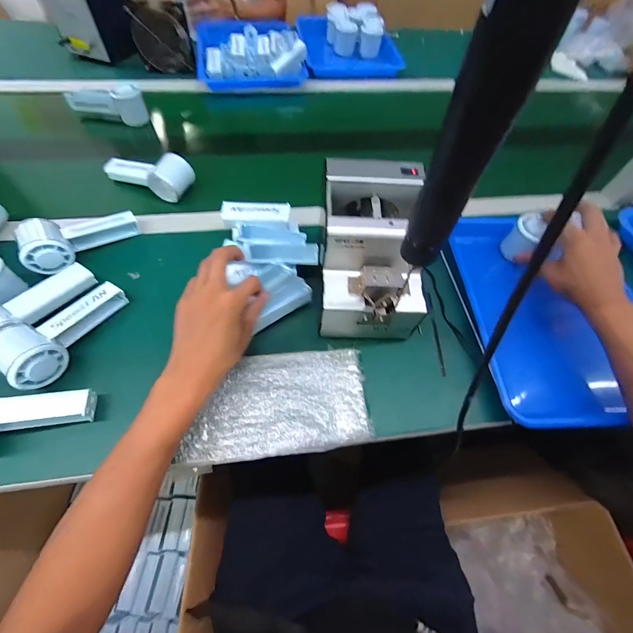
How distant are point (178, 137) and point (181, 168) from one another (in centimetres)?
65.7

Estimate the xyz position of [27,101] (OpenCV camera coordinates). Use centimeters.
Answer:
(-78.0, -58.1, 84.9)

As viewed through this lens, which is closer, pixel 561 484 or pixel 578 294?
pixel 578 294

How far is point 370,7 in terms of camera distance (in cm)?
89.8

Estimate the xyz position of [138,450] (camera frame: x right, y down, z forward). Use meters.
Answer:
(-0.166, 0.125, 0.294)

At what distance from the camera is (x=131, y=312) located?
1.518ft

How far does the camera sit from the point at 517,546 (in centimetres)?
81.4

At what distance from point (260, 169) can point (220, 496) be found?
722 mm

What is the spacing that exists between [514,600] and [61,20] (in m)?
1.717

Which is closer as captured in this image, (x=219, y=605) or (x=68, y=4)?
(x=219, y=605)

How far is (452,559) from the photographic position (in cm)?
48.6

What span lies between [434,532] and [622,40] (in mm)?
1511

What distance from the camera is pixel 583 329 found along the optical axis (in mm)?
410

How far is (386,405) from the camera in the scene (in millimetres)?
434

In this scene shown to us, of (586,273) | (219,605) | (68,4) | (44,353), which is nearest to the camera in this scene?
(44,353)

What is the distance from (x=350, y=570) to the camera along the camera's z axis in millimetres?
434

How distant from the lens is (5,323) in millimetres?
375

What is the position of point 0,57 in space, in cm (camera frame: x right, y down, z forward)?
(-86.2, -70.8, 86.0)

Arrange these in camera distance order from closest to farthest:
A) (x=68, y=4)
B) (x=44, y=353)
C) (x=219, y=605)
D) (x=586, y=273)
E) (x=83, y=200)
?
(x=44, y=353)
(x=586, y=273)
(x=219, y=605)
(x=68, y=4)
(x=83, y=200)

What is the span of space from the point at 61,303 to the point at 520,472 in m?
0.990

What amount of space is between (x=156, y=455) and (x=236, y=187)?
64.7 centimetres

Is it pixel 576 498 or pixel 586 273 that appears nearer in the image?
pixel 586 273

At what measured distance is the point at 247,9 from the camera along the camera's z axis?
937mm
